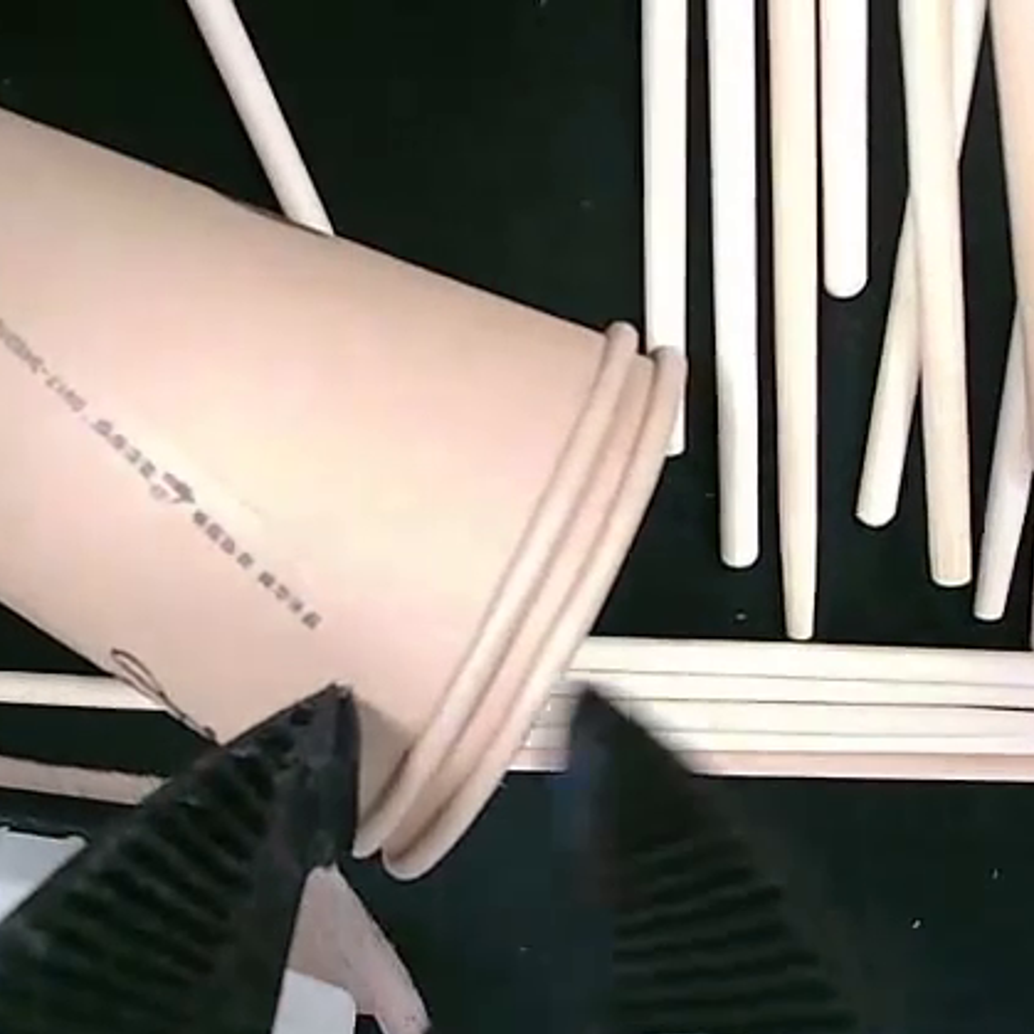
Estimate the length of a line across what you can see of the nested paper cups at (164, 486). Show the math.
True size: about 6.3 cm
Opposite edges: (81, 653), (295, 225)
Size in pixels = sqrt((295 - 81)^2 + (653 - 225)^2) = 479 px
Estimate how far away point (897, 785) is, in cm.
20.2
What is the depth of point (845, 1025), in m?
0.08
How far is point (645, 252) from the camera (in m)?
0.16
